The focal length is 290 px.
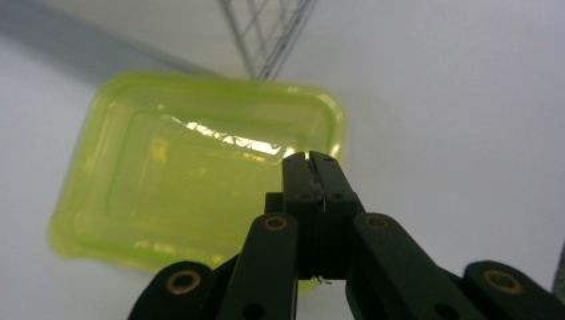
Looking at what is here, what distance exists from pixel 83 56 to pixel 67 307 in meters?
0.200

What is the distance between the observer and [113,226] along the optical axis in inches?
6.44

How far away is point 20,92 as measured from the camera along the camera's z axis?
249 millimetres

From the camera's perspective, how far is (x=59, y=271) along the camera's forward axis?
20.5cm

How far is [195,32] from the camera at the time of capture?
22.6 centimetres

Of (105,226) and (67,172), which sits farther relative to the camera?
(67,172)

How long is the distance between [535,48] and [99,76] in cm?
33.4

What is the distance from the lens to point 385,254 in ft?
0.201

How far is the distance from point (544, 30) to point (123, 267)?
1.115 ft

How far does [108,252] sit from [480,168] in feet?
0.751

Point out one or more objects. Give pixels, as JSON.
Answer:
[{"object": "yellow-green container", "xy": [200, 174]}]

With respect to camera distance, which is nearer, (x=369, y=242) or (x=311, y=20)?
(x=369, y=242)

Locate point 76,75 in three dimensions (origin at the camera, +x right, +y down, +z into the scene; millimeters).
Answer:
(-176, -72, 246)

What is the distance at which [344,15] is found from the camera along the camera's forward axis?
224 millimetres

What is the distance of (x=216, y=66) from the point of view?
21.7 cm

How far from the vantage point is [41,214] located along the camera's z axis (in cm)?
21.8

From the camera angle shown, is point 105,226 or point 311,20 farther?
point 311,20

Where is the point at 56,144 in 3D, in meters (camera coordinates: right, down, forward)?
(-0.181, -0.012, 0.231)
